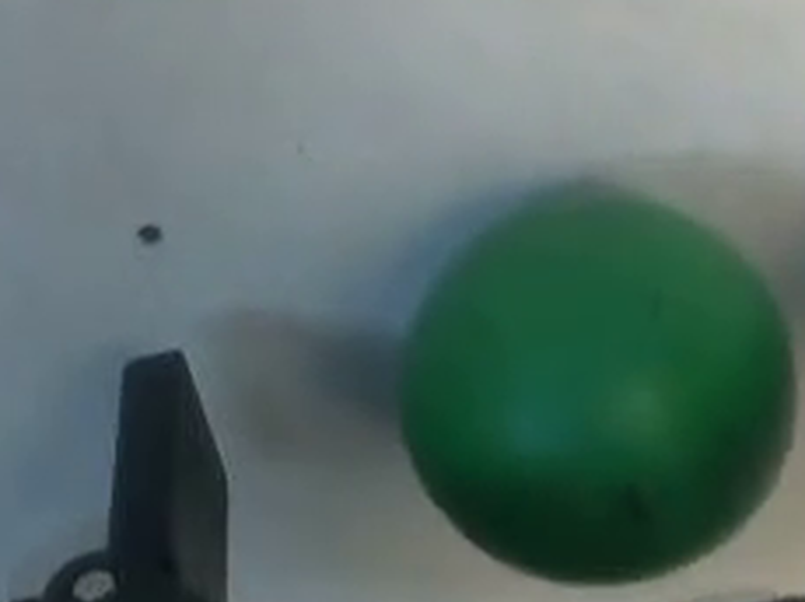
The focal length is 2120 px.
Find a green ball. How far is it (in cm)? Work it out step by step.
Pixel: (596, 386)
Endpoints: (462, 528), (736, 253)
Size in pixels = sqrt((736 - 462)^2 + (528 - 253)^2) = 388 px
Physical size ≈ 4.1 cm
Depth = focal length * physical size / size in pixels = 2120 * 4.1 / 388 = 22.4 cm
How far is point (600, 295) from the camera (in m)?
0.218
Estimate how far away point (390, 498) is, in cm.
27.5
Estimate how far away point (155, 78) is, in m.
0.239
